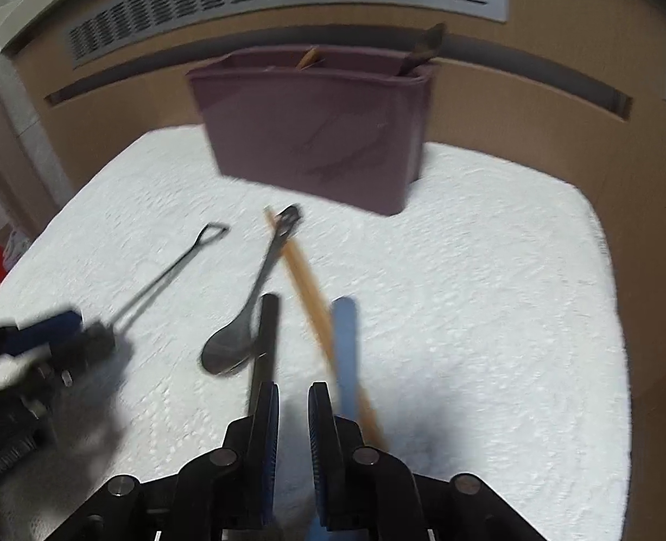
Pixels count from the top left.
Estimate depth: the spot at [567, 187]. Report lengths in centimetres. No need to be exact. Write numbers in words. Twenty-nine centimetres.
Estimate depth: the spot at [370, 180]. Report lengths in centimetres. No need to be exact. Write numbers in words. Twenty-three centimetres.
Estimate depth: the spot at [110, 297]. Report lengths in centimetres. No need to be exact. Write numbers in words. Twenty centimetres.
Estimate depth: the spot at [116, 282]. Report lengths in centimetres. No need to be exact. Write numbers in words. Twenty-one centimetres.
